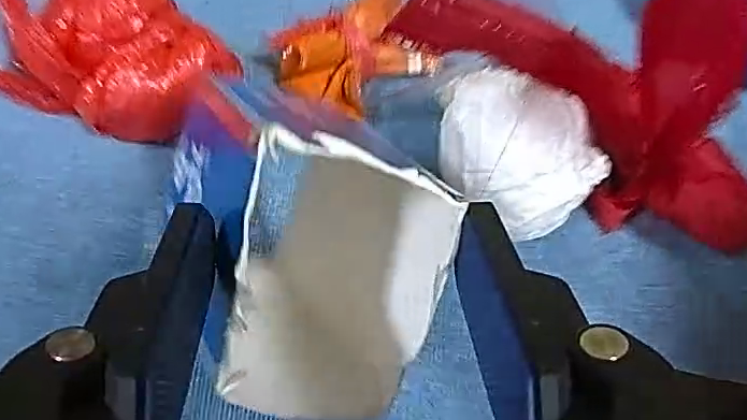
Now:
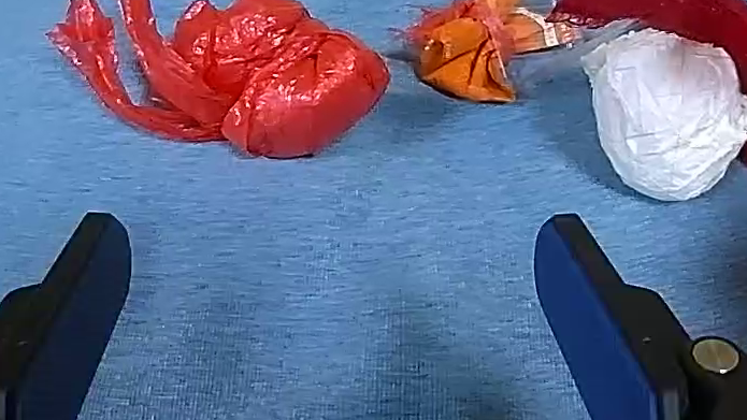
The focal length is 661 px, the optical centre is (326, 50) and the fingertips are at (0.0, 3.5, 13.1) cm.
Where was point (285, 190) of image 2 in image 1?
[124, 171]
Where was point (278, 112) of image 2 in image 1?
[126, 94]
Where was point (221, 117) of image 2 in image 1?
[75, 92]
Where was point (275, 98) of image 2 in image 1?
[125, 80]
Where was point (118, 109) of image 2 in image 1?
out of view
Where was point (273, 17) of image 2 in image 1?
[137, 3]
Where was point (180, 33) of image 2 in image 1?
[50, 6]
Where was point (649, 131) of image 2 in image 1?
[486, 169]
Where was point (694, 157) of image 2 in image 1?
[531, 200]
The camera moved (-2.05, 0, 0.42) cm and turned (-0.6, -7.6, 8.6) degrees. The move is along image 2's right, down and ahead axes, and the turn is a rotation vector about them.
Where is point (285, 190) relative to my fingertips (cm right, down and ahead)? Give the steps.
In image 1: (124, 171)
Lens distortion: too large to triangulate
Estimated depth ≈ 23.1 cm
Right of the camera = (x - centre x) * depth / focal length = (285 - 326) * 23.1 / 661 = -1.4 cm
Down from the camera = (y - centre y) * depth / focal length = (190 - 50) * 23.1 / 661 = 4.9 cm
From the fingertips = (right, down, depth) - fingertips = (-1.4, 4.9, 23.1) - (0.0, 3.5, 13.1) = (-1.4, 1.4, 10.0) cm
Is that point where the fingertips would close? no
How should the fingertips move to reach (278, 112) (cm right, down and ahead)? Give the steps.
In image 1: (126, 94)
Lens distortion: too large to triangulate
Estimated depth ≈ 22.7 cm
Right of the camera = (x - centre x) * depth / focal length = (278 - 326) * 22.7 / 661 = -1.6 cm
Down from the camera = (y - centre y) * depth / focal length = (112 - 50) * 22.7 / 661 = 2.1 cm
From the fingertips = (right, down, depth) - fingertips = (-1.6, 2.1, 22.7) - (0.0, 3.5, 13.1) = (-1.6, -1.4, 9.6) cm
Is that point where the fingertips would close? no
